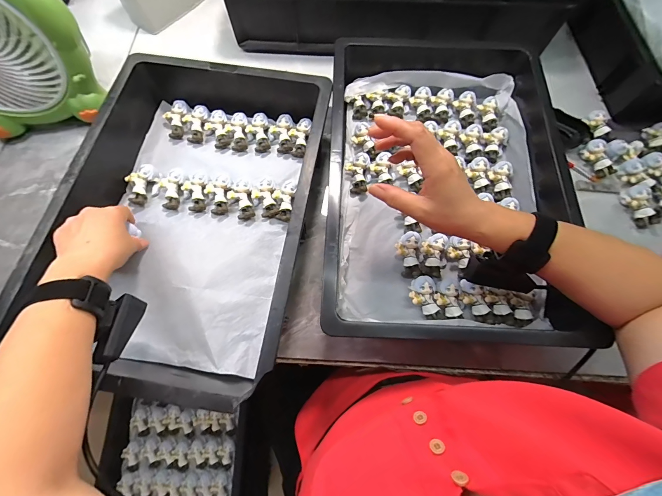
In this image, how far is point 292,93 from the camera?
18.31 inches

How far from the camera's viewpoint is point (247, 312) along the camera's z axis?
38.3 centimetres

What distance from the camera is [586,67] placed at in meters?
0.463

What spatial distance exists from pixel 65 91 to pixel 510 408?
0.665 meters

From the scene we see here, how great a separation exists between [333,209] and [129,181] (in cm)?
31.1

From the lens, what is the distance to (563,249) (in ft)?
0.928

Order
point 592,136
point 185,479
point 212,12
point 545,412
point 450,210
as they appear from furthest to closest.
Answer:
point 185,479
point 212,12
point 592,136
point 450,210
point 545,412

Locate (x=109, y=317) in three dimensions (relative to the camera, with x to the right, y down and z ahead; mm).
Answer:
(-220, 70, 287)

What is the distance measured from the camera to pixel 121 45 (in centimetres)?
53.3

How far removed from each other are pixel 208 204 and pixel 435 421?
1.297ft

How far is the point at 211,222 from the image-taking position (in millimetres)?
424

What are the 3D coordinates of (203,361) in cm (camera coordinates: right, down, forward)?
(-15.9, 14.1, 35.7)

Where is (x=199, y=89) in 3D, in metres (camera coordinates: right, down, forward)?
(-0.210, -0.254, 0.460)

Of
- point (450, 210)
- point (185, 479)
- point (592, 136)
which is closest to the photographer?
point (450, 210)

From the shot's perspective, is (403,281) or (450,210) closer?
(450,210)

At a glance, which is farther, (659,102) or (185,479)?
(185,479)

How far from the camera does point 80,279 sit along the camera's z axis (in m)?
0.258

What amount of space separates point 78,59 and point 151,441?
2.489ft

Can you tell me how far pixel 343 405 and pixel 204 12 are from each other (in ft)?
2.429

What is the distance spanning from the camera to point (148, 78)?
0.432 metres

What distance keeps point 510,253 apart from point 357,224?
0.204 m

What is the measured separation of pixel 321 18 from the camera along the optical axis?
1.582 feet

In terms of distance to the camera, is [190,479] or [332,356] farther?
[190,479]
